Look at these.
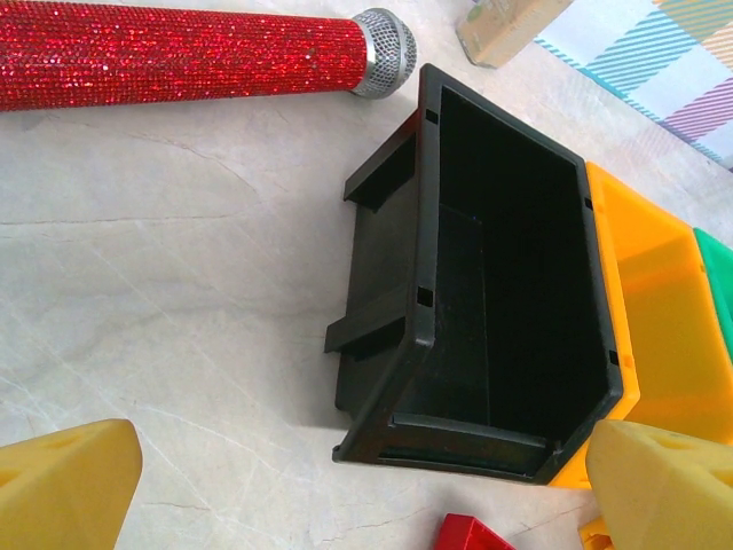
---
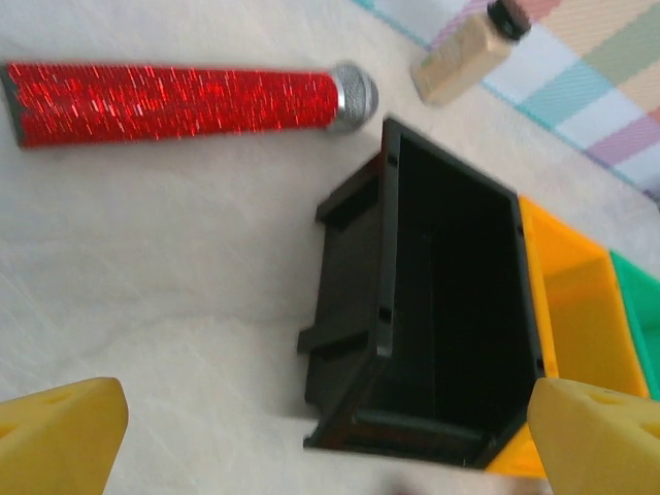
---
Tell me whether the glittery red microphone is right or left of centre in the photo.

left

